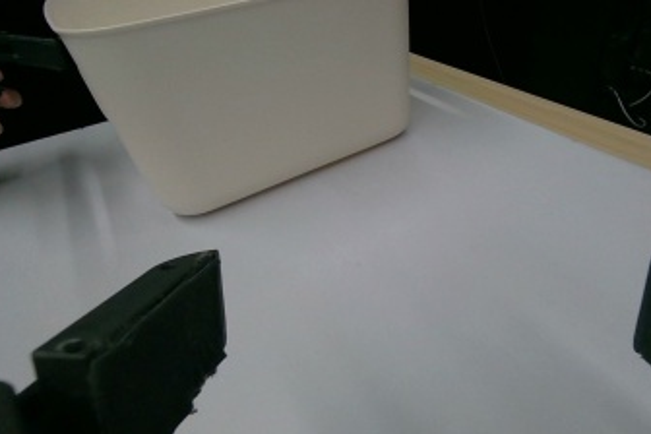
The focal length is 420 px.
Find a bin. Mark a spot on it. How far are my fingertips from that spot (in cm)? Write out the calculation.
Where the fingertips would meet: pixel (420, 257), depth ≈ 11.2 cm
Bin: pixel (247, 88), depth ≈ 30.3 cm
Ahead = object depth - fingertip depth = 30.3 - 11.2 = 19.1 cm
Right of the fingertips ≈ -10.9 cm
Down from the fingertips ≈ -11.1 cm
Total distance = sqrt(ahead^2 + right^2 + down^2) = sqrt(19.1^2 + (-10.9)^2 + (-11.1)^2) = 24.6 cm
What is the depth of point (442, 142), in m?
0.407
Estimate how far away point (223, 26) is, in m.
0.271
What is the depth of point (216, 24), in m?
0.268
